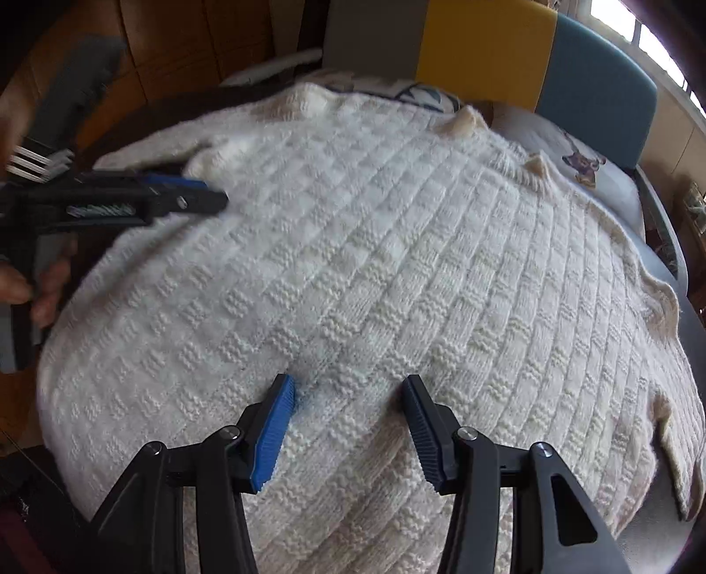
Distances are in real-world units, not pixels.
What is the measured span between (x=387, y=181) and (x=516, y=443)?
191 mm

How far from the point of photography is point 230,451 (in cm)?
6.9

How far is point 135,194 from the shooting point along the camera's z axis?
10.8 cm

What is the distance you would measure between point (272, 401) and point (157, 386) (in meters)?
0.083

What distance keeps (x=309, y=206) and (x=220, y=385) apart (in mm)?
128

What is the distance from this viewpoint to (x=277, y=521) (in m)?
0.094

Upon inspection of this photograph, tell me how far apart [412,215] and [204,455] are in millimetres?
174

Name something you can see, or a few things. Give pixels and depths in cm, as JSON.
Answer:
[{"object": "cream knitted sweater", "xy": [375, 265], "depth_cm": 15.4}]

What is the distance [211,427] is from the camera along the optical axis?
11.4cm

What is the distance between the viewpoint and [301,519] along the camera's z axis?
95 mm

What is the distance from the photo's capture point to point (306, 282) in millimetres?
151

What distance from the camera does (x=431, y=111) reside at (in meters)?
0.240

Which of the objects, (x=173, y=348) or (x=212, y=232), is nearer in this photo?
(x=173, y=348)

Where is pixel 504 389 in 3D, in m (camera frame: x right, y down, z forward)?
(0.081, 0.042, 0.118)

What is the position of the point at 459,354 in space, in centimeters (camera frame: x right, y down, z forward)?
(5.6, 2.4, 12.7)

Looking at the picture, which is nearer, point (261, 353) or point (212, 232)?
point (261, 353)

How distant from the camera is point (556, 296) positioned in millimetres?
140

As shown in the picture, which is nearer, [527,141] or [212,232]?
[212,232]
